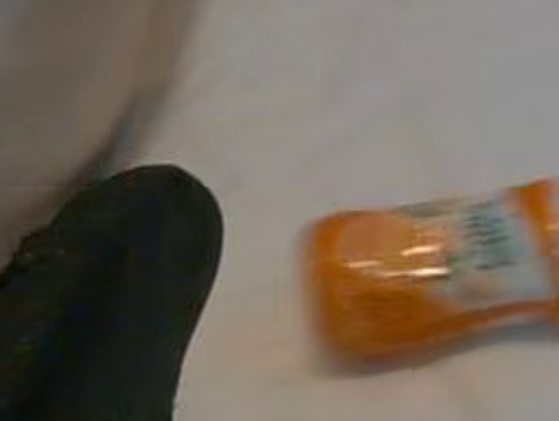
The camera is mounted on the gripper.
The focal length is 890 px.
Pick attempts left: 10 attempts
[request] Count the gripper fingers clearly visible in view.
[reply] One dark finger.
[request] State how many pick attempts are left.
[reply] There are 10 attempts left.
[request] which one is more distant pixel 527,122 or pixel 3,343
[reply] Measured from the camera, the farther of pixel 527,122 and pixel 3,343 is pixel 527,122.
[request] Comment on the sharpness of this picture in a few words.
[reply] Blurry and low in detail.
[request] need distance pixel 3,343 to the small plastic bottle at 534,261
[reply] Taking depth into account, pixel 3,343 and the small plastic bottle at 534,261 are 26.3 cm apart.
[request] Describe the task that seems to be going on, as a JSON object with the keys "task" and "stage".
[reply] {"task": "picking up the orange item", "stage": "approaching, not yet grasped"}
